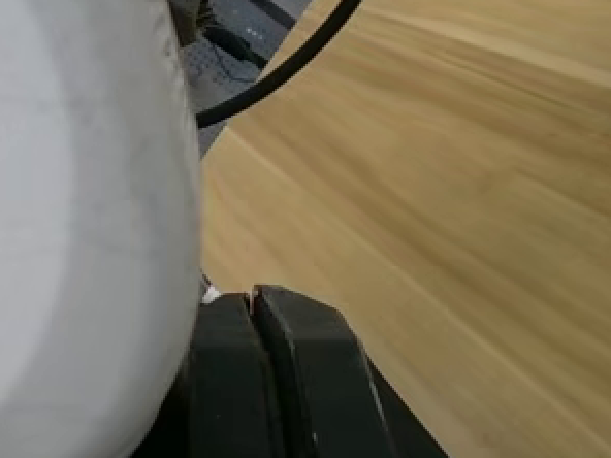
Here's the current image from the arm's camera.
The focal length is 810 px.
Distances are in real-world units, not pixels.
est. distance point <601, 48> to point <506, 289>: 14.6 centimetres
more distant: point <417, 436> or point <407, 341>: point <407, 341>
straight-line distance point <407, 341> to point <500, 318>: 6.1 centimetres
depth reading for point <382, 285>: 51.2 centimetres
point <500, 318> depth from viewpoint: 43.5 centimetres
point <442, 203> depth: 50.8 centimetres
